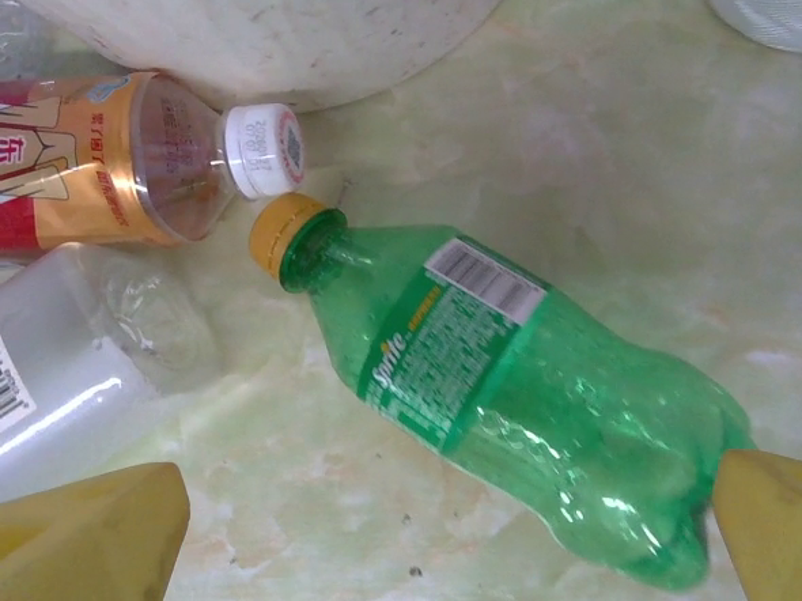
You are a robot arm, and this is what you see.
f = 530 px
1. After a horizontal flip of the image, would the green bottle at pixel [596, 427] sit on the left side of the yellow cap at pixel [288, 212]?
A: yes
B: no
A: yes
2. If I tell someone standing where the camera is to look right of the yellow cap at pixel [288, 212] to find the white barcode label at pixel [499, 287], is that correct advice?
A: no
B: yes
B: yes
3. Suppose the picture is drawn on a screen starting at its top row. Which shows up first, the green bottle at pixel [596, 427] or the white barcode label at pixel [499, 287]?
A: the white barcode label
B: the green bottle
A: the white barcode label
4. Would tapping the green bottle at pixel [596, 427] from the left move it closer to the middle of the image?
A: no
B: yes
A: no
